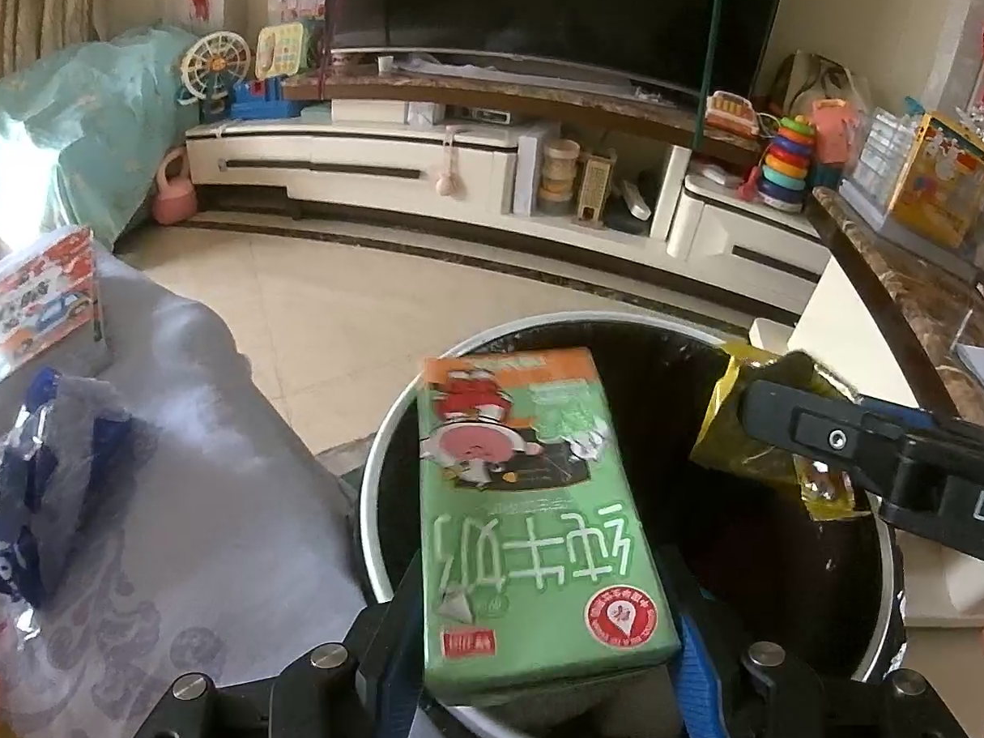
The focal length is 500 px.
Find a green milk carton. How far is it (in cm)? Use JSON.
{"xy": [542, 588], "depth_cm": 9.0}
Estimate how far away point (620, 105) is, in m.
0.941
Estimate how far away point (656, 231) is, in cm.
113.9
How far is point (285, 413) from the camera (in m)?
0.789
